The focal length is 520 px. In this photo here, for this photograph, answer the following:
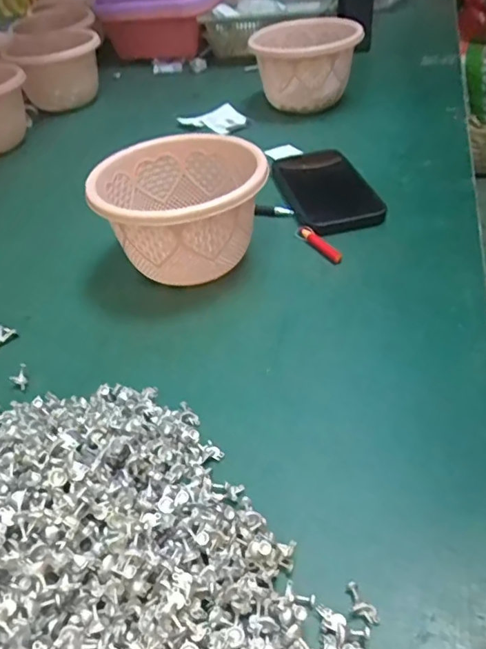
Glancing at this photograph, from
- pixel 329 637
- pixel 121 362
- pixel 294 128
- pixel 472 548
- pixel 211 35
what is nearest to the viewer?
pixel 329 637

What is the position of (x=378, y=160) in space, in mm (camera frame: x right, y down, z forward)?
(156, -188, 621)

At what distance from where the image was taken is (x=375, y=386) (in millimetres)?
357

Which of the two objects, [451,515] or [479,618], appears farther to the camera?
[451,515]

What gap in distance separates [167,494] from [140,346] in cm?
15.7

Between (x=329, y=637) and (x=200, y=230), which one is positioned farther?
(x=200, y=230)

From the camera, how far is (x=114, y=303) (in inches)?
17.74

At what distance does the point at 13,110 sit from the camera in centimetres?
73.0

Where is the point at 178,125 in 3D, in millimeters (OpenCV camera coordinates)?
(-90, -273, 739)

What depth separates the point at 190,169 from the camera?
50.2 cm

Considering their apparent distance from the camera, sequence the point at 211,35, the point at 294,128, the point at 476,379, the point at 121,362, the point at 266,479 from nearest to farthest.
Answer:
1. the point at 266,479
2. the point at 476,379
3. the point at 121,362
4. the point at 294,128
5. the point at 211,35

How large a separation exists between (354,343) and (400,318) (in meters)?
0.04

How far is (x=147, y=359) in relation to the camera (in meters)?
0.40

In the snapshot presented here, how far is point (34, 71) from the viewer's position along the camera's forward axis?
2.569 ft

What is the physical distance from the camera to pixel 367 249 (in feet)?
1.58

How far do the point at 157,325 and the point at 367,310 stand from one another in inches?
6.66

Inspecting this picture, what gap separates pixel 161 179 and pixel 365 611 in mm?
402

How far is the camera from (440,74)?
2.815 feet

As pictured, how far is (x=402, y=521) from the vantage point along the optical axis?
0.28 m

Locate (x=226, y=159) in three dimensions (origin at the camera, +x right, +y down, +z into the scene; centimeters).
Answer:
(-1.5, -14.9, 48.4)

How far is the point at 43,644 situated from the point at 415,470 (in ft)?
0.70

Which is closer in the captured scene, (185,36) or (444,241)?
(444,241)

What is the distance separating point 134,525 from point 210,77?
822 mm
